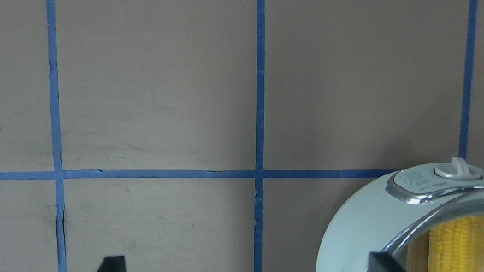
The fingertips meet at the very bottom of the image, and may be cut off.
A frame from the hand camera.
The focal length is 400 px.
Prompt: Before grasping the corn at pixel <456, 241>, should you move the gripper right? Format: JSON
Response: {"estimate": true}

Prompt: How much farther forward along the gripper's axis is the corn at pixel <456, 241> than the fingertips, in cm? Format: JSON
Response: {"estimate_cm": 21.5}

